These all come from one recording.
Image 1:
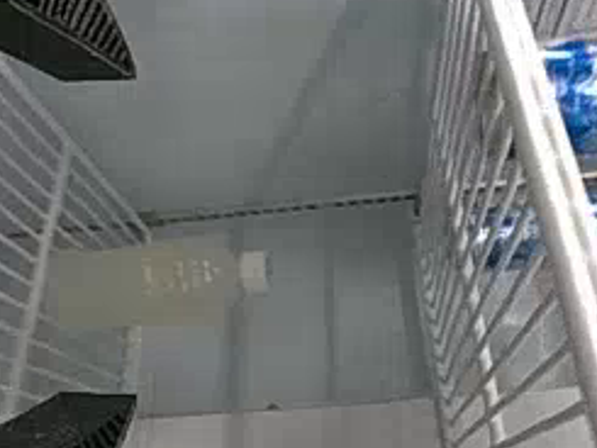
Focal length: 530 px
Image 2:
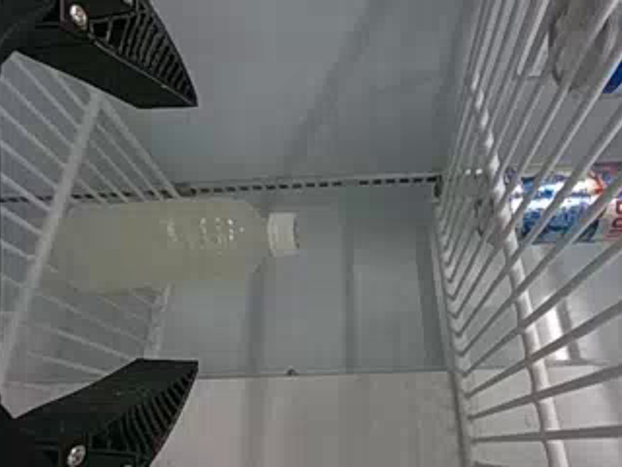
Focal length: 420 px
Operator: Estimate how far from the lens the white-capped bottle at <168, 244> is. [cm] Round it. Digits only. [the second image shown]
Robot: 28
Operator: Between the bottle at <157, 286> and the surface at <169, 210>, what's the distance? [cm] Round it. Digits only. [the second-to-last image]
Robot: 18
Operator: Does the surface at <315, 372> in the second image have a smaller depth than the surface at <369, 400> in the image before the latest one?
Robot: yep
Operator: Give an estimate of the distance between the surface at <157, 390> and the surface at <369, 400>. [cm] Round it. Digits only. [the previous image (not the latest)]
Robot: 20
